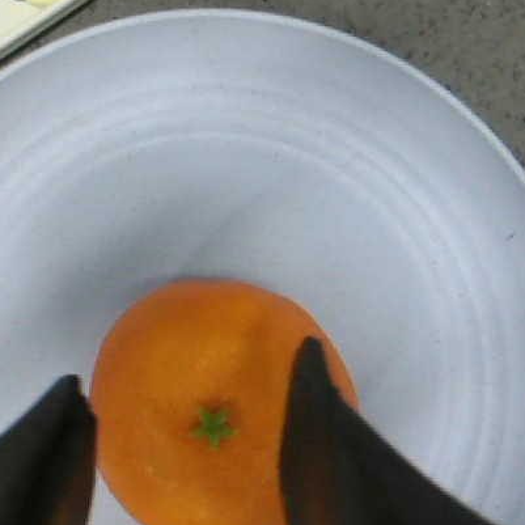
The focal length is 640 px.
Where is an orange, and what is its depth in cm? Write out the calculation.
Position in the image: (194, 364)
Endpoints: (143, 524), (273, 293)
Span in pixels = √((273 - 143)² + (524 - 293)²) = 265 px
Real span ≈ 7.0 cm
Depth = focal length · real span / span in pixels = 640 · 7.0 / 265 = 16.9 cm
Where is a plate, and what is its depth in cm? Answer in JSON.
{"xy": [265, 151], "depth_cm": 22.5}
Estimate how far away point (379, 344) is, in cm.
22.2
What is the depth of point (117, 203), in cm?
22.3
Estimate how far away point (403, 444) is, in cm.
21.8
